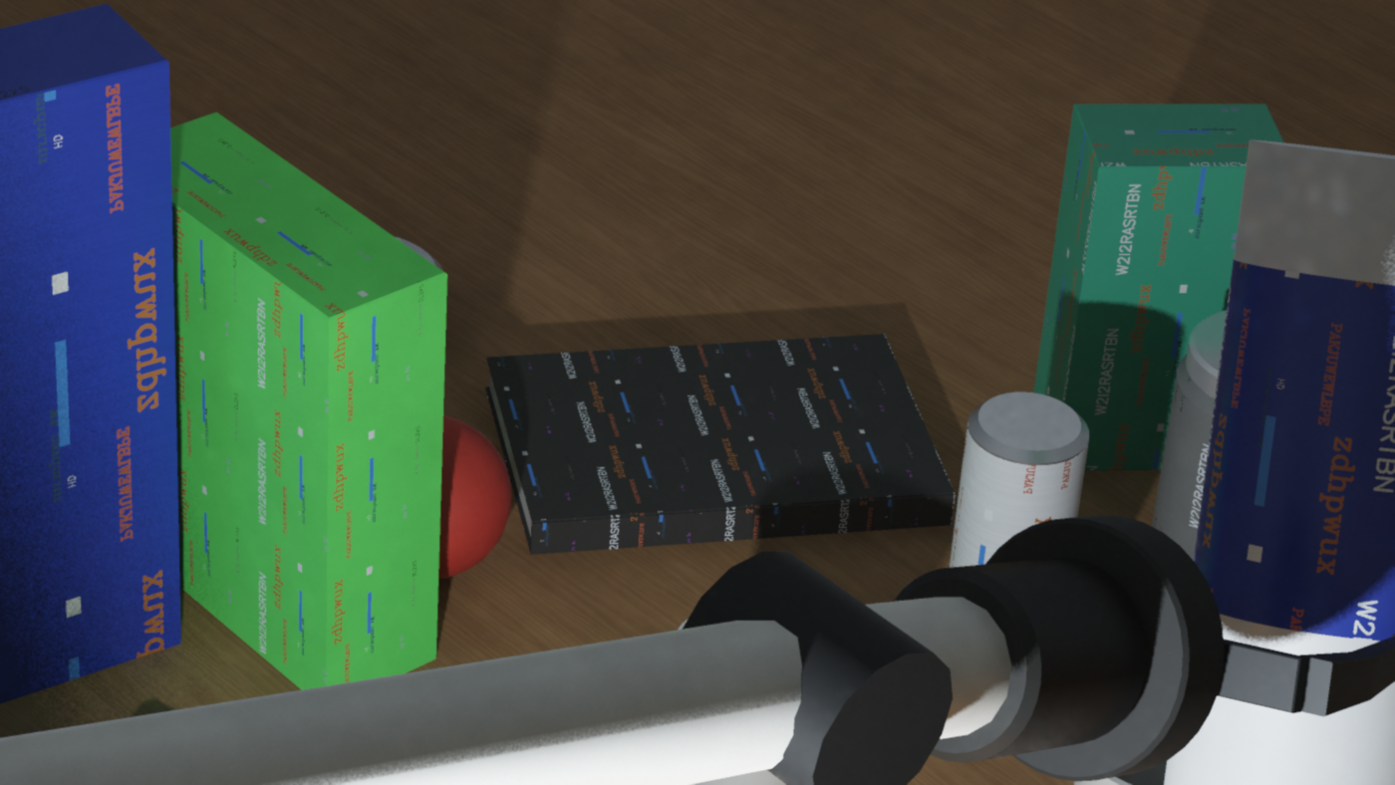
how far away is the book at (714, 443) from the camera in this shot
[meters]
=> 1.75 m.
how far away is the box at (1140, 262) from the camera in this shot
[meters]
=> 1.71 m.
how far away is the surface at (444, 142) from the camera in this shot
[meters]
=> 2.01 m.
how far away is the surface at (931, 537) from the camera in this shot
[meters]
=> 1.73 m.
